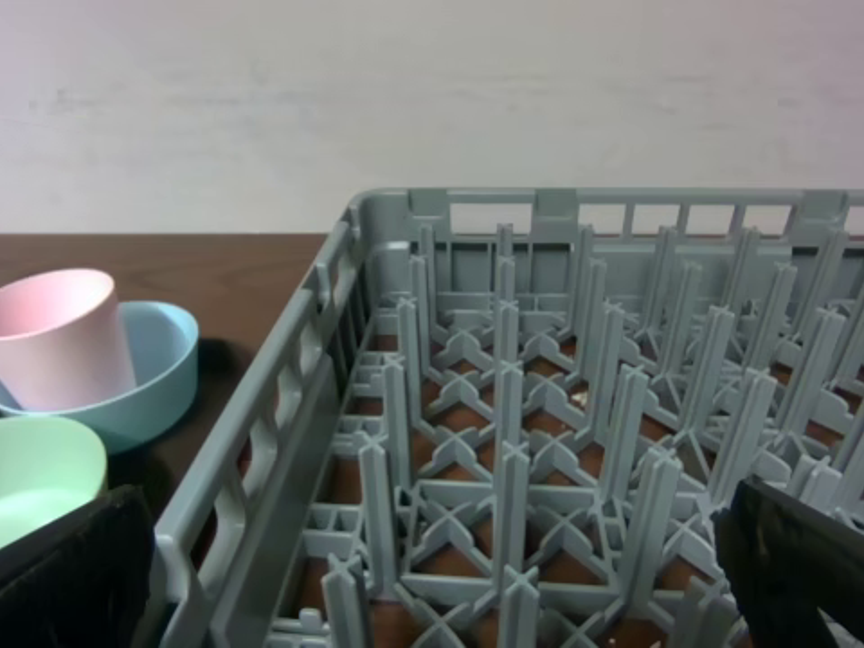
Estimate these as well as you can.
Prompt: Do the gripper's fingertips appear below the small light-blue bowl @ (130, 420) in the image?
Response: Yes.

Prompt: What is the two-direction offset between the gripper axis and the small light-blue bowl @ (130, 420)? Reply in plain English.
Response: The alignment correction needed for the small light-blue bowl @ (130, 420) in gripper coordinates is 6.7 in to the left and 4.7 in down.

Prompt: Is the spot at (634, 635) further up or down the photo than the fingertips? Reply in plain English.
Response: The spot at (634, 635) is further down in the photo.

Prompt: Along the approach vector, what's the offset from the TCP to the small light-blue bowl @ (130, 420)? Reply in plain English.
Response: The along-axis distance from the fingertips to the small light-blue bowl @ (130, 420) works out to 8.1 in.

